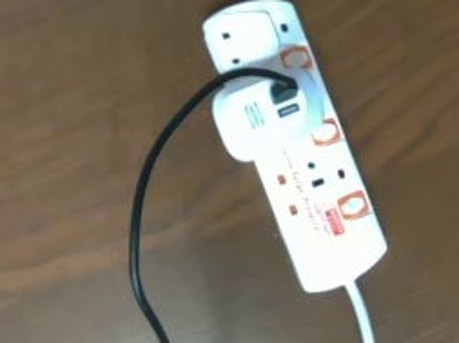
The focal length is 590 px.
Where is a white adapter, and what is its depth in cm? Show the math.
Pixel: (280, 129)
Opposite edges: (231, 5), (343, 285)
Span in the image = sqrt((343 - 231)**2 + (285 - 5)**2) = 302 px
True span ~ 20.8 cm
Distance from the camera = focal length * true span / span in the image = 590 * 20.8 / 302 = 40.6 cm
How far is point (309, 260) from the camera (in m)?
0.406
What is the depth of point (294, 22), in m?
0.412
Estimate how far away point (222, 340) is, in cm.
43.5
